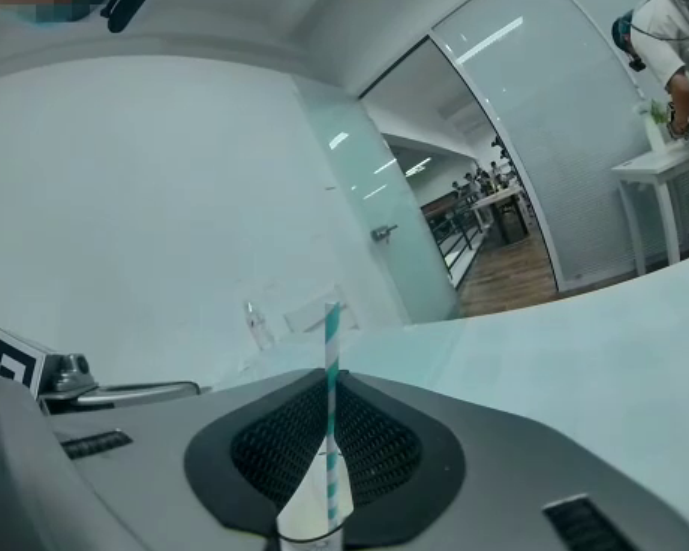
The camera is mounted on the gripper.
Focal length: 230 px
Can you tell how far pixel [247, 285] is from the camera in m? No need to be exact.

0.9 m.

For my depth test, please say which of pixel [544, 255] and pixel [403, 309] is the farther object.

Pixel [544, 255].

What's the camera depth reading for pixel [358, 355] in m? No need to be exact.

0.5 m.

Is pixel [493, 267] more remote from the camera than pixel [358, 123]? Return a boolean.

True

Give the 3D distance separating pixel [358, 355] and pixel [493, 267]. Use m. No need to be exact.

2.8 m.

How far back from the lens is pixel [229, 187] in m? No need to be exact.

0.9 m.

